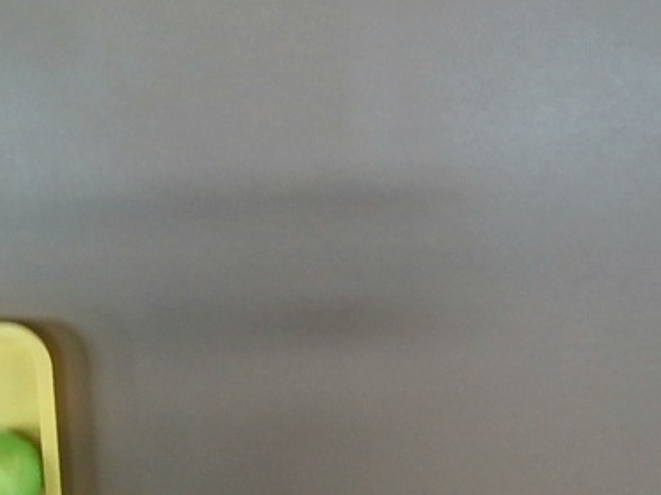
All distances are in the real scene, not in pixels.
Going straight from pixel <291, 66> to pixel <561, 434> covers 37.9 cm.
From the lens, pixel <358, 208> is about 56.4 cm away.
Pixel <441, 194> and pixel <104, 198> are 28.4 cm apart.
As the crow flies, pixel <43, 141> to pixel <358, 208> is 27.2 cm.
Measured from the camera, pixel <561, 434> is 55.7 cm away.
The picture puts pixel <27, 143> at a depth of 61.0 cm.
